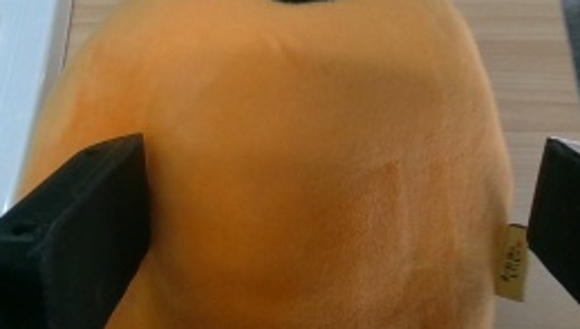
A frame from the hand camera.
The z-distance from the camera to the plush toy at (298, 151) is 8 cm.
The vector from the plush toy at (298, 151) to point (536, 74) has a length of 16 cm.
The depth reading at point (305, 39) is 8 cm.
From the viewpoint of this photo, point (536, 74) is 20 cm away.
